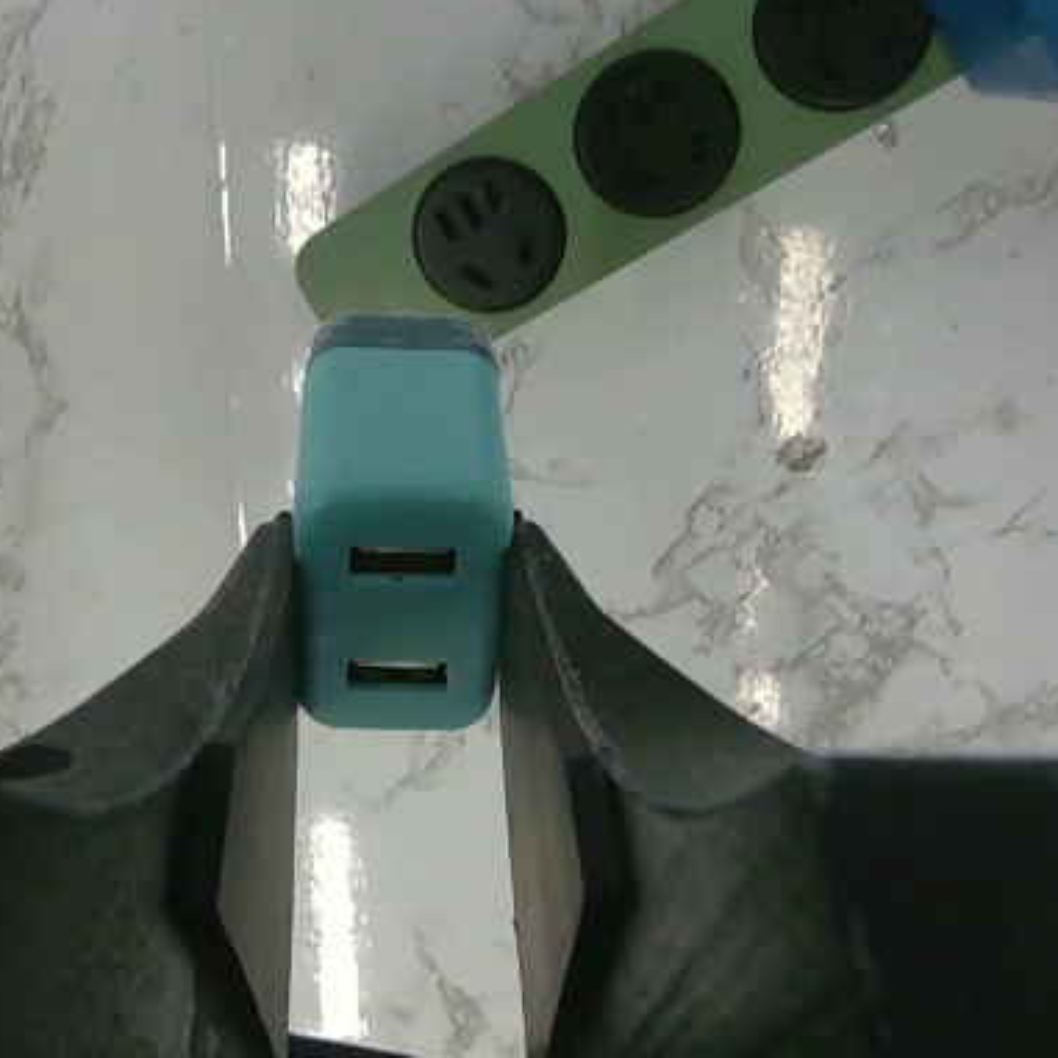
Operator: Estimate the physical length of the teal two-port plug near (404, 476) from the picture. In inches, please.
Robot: I'd put the teal two-port plug near (404, 476) at 2.2 in.
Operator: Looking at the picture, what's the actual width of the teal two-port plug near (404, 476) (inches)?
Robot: Roughly 1.0 in.
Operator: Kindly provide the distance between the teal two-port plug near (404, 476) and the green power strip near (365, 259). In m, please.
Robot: It comes to 0.147 m.
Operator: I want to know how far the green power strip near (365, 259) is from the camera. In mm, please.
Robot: I'd estimate 267 mm.
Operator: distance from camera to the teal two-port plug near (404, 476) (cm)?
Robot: 12.6 cm.
